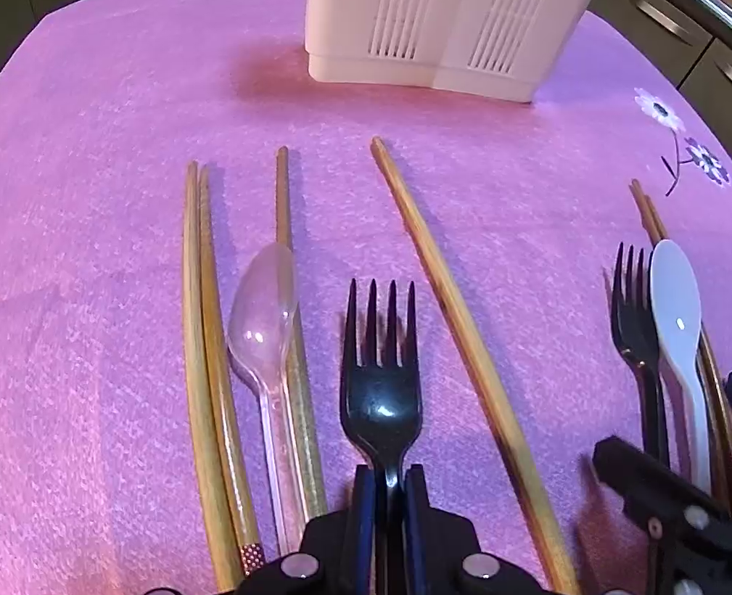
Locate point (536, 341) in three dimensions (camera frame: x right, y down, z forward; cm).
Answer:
(6.3, 1.5, 15.6)

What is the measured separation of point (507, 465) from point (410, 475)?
42 mm

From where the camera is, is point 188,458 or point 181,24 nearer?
point 188,458

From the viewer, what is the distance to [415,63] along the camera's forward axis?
0.697 ft

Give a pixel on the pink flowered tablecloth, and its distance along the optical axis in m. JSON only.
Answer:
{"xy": [64, 200], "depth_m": 0.162}

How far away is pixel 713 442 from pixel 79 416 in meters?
0.250

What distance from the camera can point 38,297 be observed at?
13.8 centimetres

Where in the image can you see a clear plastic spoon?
(265, 323)

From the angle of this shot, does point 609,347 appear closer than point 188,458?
No

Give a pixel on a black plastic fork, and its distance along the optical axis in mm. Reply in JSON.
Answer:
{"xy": [383, 367], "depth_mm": 139}

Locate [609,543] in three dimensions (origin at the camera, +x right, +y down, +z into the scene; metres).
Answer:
(0.085, 0.082, 0.121)

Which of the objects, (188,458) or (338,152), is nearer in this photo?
(188,458)

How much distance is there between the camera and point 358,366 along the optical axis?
13.9 cm

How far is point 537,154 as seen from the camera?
0.701 feet

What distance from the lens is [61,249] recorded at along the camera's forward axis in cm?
15.0

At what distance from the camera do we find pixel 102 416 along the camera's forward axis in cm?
12.1

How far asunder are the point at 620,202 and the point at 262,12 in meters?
0.260

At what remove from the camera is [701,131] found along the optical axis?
0.293 metres

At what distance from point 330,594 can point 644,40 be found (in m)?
0.898

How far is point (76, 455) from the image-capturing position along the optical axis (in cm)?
11.4
